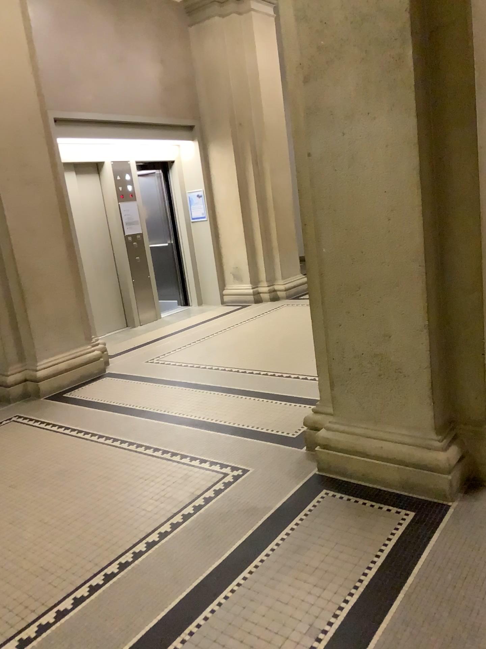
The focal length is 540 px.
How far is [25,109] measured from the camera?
4.65 m

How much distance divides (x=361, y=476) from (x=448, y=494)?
0.42m

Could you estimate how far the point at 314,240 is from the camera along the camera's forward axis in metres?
2.67

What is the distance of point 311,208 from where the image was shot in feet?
8.69

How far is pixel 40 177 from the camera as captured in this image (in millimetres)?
4863

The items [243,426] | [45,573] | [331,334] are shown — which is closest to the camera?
[45,573]

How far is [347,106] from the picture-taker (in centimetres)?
239

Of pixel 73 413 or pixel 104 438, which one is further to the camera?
pixel 73 413

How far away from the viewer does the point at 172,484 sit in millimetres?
2936

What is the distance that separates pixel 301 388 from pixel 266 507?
5.54ft

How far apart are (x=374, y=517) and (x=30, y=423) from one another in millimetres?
2869

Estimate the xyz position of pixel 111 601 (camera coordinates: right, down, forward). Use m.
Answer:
(-0.50, 1.09, 2.07)

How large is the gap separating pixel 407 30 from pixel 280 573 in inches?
87.9

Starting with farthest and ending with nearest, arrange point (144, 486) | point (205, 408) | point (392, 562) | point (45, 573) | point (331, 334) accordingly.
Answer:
point (205, 408) → point (144, 486) → point (331, 334) → point (45, 573) → point (392, 562)

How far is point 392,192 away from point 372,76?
1.63ft

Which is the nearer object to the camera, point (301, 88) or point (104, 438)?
point (301, 88)

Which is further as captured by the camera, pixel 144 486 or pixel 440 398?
pixel 144 486

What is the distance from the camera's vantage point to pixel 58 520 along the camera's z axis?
271cm

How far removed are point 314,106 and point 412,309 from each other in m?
1.05

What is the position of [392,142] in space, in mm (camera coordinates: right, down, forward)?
(645, -751, 2301)

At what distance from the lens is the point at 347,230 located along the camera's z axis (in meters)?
2.54

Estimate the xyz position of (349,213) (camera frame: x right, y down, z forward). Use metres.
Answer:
(0.50, -0.49, 2.51)

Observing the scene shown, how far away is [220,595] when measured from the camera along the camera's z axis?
2029 mm
